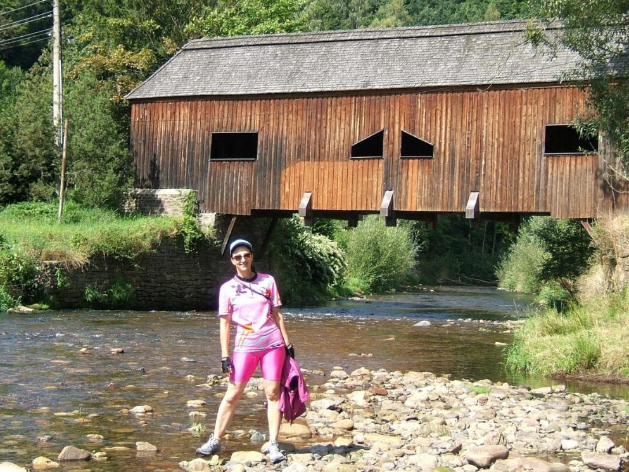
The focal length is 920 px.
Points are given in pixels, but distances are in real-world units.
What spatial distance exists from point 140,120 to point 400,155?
6.93m

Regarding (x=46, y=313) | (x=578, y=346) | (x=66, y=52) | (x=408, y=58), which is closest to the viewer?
(x=578, y=346)

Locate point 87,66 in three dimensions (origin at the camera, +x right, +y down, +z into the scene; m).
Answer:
(-7.17, -5.35, 29.19)

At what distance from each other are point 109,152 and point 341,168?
602cm

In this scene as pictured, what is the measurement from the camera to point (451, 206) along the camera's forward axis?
20.1 m

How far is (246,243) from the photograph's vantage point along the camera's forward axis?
6399 mm

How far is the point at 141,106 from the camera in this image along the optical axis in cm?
2334

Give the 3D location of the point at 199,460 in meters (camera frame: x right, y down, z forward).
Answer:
(-0.79, 1.53, 6.30)

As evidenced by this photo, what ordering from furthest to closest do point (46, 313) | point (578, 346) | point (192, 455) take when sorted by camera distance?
1. point (46, 313)
2. point (578, 346)
3. point (192, 455)

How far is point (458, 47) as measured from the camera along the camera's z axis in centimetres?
2043

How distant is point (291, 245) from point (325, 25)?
25180mm

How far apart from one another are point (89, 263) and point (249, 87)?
5.75 m

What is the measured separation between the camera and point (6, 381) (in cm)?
963

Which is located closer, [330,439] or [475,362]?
[330,439]

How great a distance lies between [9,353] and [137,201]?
11.4 meters

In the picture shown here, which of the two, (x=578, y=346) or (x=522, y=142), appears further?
(x=522, y=142)

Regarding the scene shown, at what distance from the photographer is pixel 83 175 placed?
22.7 m

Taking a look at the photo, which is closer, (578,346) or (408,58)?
(578,346)

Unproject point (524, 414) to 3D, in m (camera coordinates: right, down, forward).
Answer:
(1.86, 1.59, 8.18)

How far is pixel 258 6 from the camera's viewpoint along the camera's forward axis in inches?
1238

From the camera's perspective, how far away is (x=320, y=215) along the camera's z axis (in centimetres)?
2255

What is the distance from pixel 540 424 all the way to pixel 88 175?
669 inches

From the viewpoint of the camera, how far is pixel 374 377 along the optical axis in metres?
10.7
